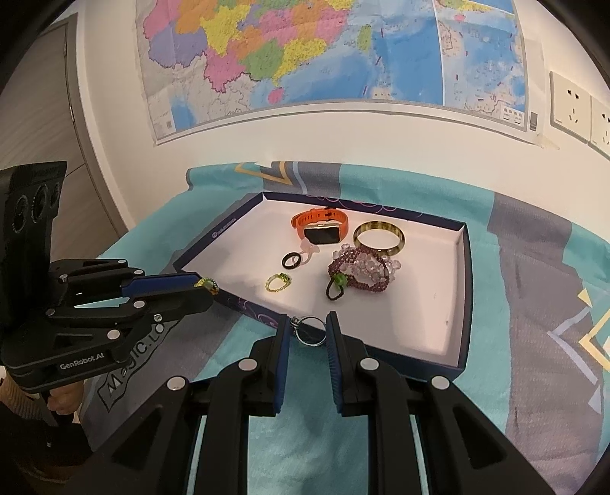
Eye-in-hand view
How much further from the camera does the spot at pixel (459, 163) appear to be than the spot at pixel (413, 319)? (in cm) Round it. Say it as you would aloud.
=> Eight centimetres.
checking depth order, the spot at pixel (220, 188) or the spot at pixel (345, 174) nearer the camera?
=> The spot at pixel (345, 174).
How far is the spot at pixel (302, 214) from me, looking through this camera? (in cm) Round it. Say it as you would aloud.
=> Thirty centimetres.
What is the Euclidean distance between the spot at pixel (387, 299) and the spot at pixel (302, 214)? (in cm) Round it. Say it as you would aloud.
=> Sixteen centimetres.
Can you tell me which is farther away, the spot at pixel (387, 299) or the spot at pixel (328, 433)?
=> The spot at pixel (387, 299).
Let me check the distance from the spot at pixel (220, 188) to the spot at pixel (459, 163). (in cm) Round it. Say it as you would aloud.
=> Forty-nine centimetres.
